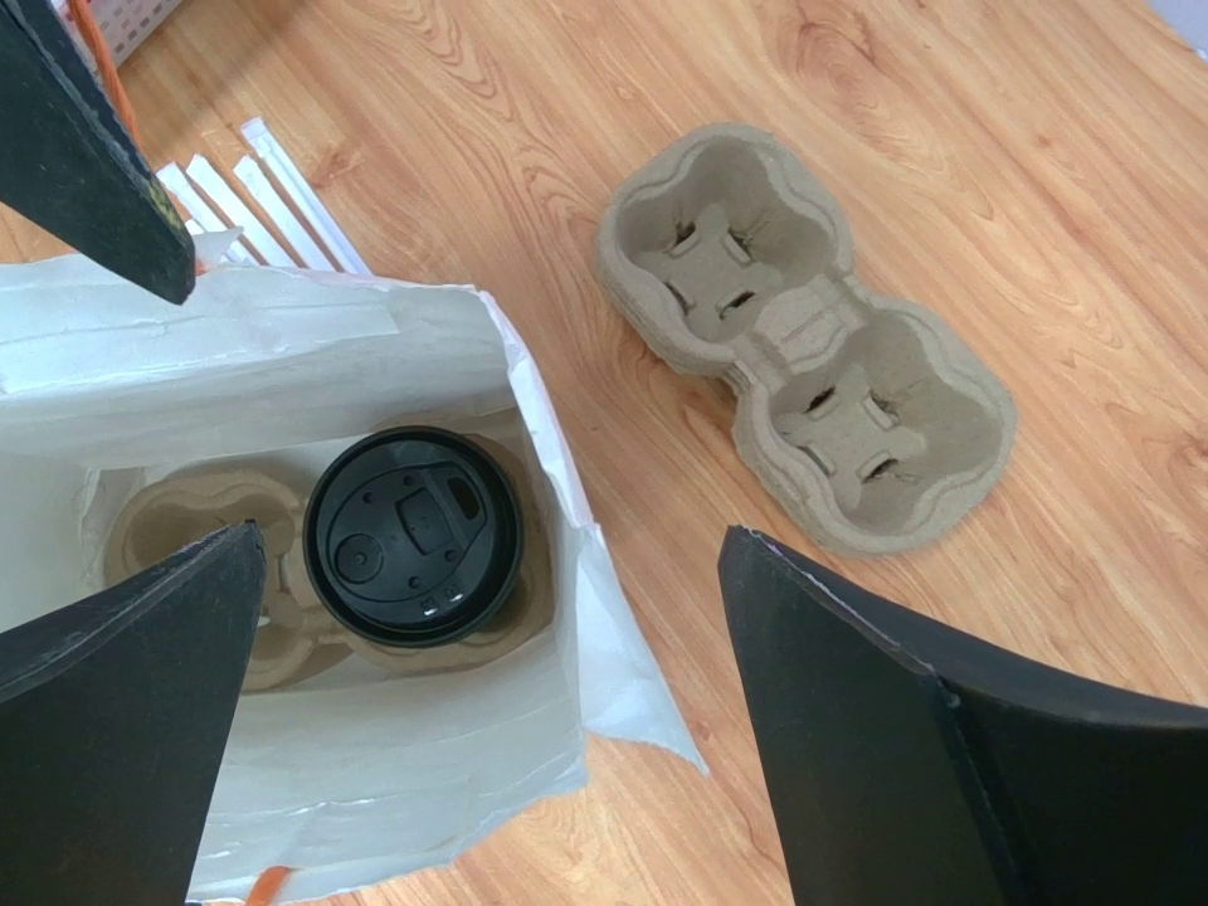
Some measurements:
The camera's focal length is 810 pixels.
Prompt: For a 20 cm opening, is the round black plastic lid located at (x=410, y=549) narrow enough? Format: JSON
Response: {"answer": true}

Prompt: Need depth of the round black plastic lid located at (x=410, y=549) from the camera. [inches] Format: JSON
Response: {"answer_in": 12.3}

